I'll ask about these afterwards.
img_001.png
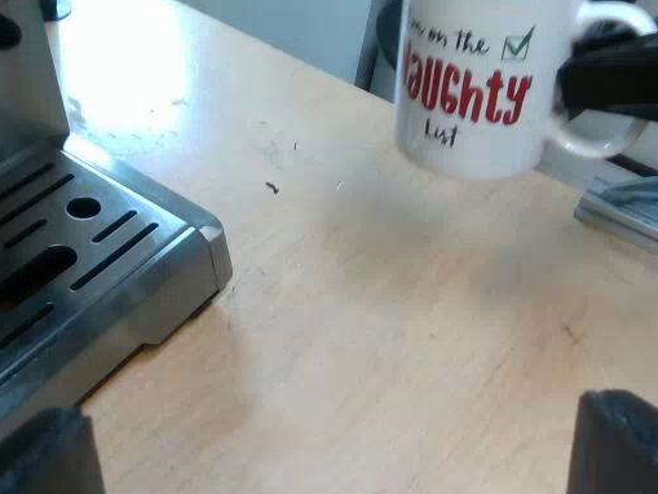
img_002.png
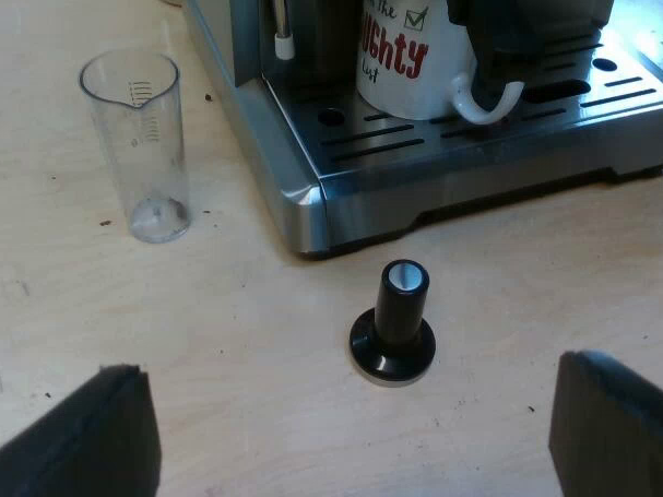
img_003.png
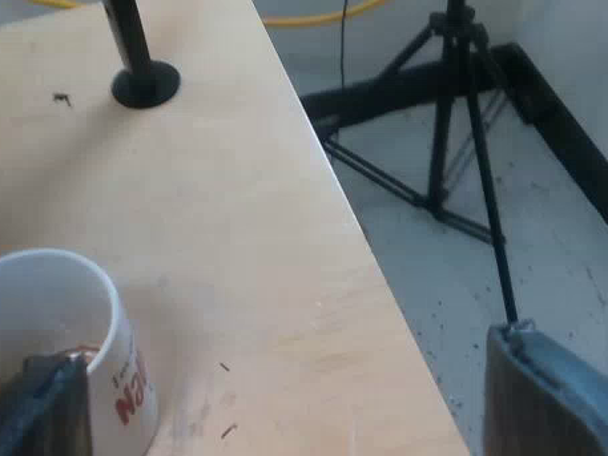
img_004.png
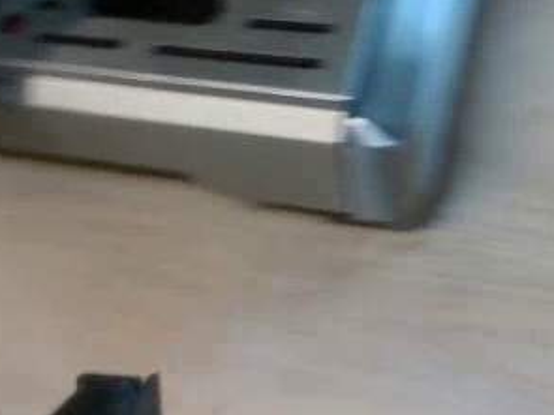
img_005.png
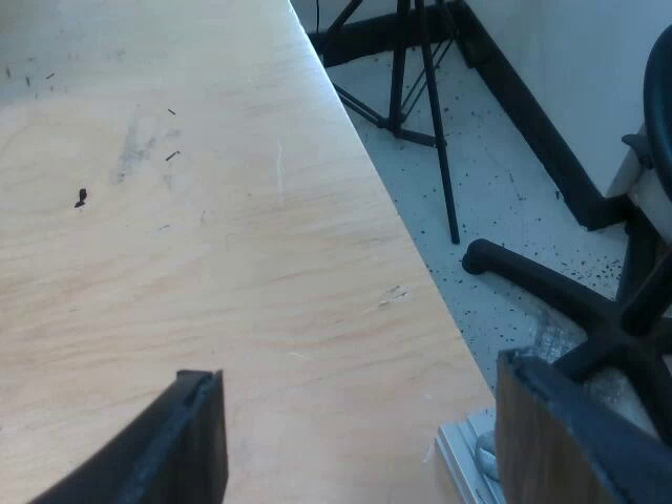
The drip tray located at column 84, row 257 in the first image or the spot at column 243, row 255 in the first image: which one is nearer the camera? The drip tray located at column 84, row 257 in the first image.
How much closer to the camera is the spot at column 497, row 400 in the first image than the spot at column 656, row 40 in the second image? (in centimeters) 17.4 centimetres.
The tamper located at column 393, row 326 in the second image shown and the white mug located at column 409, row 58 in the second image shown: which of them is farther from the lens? The white mug.
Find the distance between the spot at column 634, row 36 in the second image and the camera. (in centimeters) Approx. 64.1 centimetres.
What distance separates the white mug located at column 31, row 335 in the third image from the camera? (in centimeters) Approx. 39.5 centimetres.
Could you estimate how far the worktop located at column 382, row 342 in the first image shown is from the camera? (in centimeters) Approx. 48.2 centimetres.
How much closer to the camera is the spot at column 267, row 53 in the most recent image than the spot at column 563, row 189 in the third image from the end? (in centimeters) 104.8 centimetres.
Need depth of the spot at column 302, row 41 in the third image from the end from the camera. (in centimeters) Approx. 140.2 centimetres.
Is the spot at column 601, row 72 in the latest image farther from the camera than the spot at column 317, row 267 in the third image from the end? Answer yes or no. Yes.
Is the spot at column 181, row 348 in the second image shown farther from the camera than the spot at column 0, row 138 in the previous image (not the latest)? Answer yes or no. No.
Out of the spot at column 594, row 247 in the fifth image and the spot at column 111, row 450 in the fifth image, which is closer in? The spot at column 111, row 450 in the fifth image.
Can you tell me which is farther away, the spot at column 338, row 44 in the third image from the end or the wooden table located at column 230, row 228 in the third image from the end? The spot at column 338, row 44 in the third image from the end.
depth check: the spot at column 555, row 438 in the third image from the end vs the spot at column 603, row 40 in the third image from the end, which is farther The spot at column 603, row 40 in the third image from the end.
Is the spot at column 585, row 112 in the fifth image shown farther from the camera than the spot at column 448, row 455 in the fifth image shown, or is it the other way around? The spot at column 585, row 112 in the fifth image shown.
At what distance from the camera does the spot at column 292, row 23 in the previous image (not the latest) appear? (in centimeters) Approx. 41.5 centimetres.
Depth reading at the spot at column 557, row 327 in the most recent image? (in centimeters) Approx. 115.5 centimetres.
